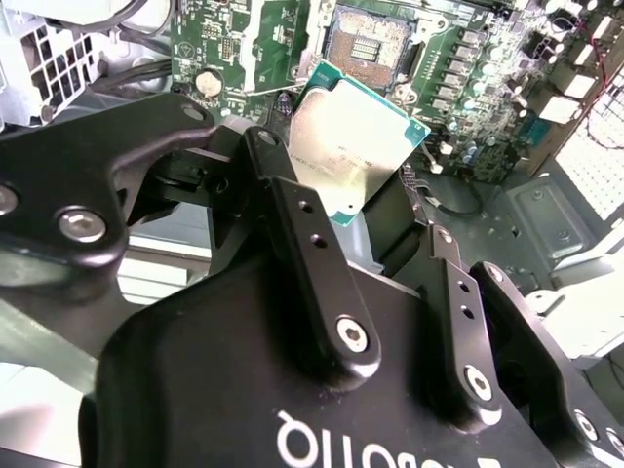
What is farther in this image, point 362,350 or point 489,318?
point 489,318

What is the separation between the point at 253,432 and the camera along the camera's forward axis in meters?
0.054

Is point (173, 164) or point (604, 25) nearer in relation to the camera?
point (173, 164)

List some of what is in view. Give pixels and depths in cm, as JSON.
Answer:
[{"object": "cpu", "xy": [353, 146], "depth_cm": 14.3}]

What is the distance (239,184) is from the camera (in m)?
0.114

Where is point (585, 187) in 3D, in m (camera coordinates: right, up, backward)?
(0.194, 0.031, -0.268)

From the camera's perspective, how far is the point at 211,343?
6.1 cm

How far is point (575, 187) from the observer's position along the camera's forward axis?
27.6 centimetres

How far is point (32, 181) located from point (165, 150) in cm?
3.4

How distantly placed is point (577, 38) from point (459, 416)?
311mm

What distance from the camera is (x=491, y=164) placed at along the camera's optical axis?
35.0 cm

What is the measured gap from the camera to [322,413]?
62 mm

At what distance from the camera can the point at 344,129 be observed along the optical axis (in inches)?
5.46

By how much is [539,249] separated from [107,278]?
0.279 meters

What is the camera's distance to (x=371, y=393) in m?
0.069

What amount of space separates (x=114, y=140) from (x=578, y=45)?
320 millimetres

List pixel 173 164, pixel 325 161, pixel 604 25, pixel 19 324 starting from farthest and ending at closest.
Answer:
pixel 604 25
pixel 325 161
pixel 173 164
pixel 19 324

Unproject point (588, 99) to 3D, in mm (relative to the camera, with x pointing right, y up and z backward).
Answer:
(201, 96, -275)
